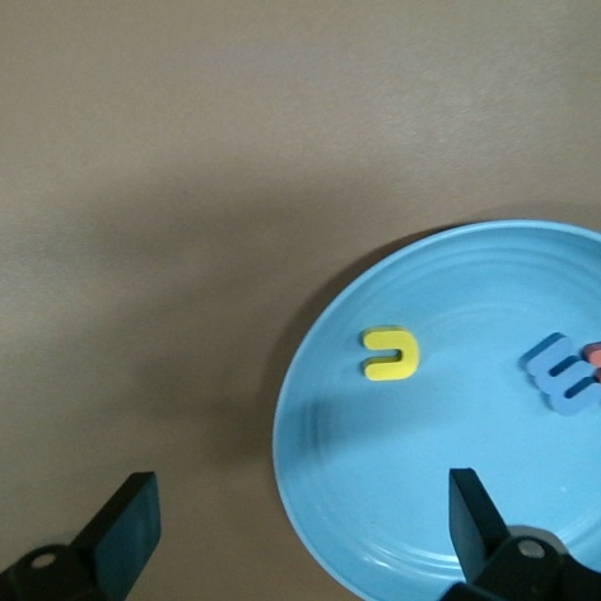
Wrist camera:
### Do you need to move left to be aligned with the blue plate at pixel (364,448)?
No

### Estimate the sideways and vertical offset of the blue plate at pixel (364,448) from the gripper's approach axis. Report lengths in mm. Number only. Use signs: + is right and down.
(25, 22)

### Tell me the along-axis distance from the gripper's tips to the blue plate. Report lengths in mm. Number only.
71

